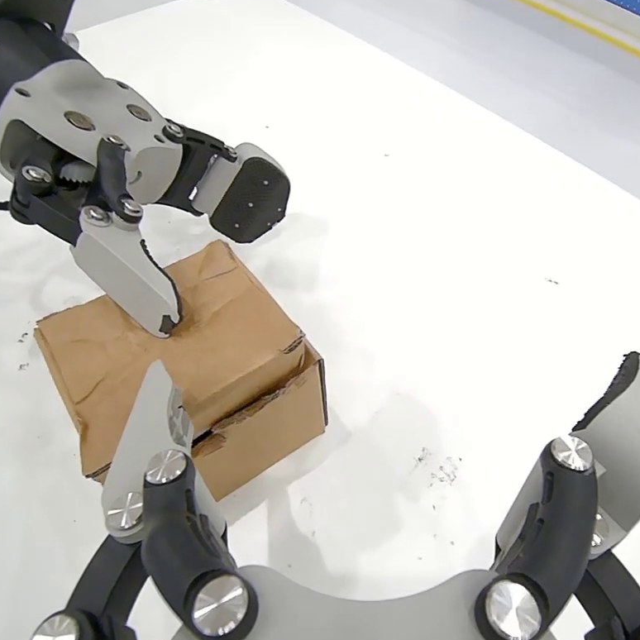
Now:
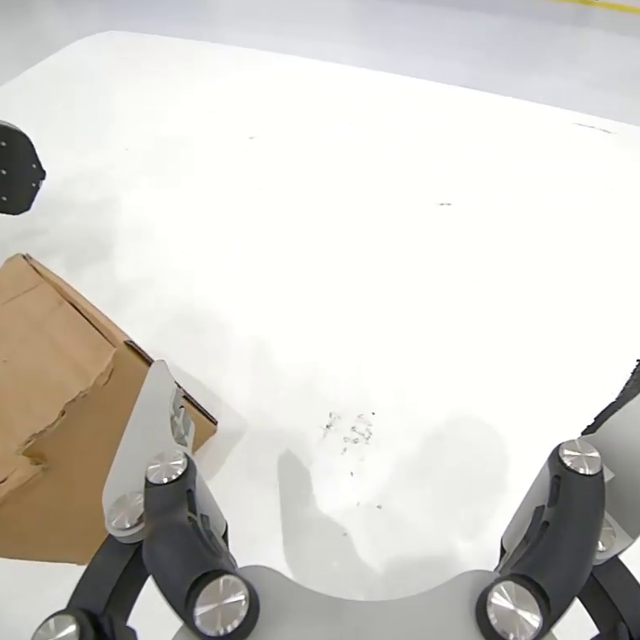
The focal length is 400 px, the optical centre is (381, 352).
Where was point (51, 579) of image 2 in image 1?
hidden
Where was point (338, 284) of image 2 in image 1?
[447, 327]
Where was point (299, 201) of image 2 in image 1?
[424, 233]
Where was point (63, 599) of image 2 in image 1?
hidden
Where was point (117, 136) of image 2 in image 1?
[261, 108]
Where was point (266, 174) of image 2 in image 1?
[397, 196]
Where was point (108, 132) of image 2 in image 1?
[253, 101]
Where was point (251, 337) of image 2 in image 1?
[364, 353]
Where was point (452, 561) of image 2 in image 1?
hidden
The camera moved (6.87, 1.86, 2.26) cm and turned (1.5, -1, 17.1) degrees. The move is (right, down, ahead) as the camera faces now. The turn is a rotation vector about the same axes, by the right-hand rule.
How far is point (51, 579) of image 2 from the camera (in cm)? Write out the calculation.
Match in image 1: hidden, so can't triangulate
Estimated depth ≈ 17.6 cm
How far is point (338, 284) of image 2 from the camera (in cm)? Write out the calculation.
Match in image 1: (447, 327)
Lens distortion: small
With the camera's turn undone = (447, 327) rotated by (-1.5, 1, -17.1) degrees = (445, 318)
Disparity in x = 445 − 338 = 107 px
Pixels from centre = 445 − 381 = 64 px
Depth = (focal length × move right − pixels from centre × move ahead) / disparity = (400 × 6.87 − 64 × 2.26) / 107 = (2748 − 144.64) / 107 = 2603.36 / 107 = 24.3 cm
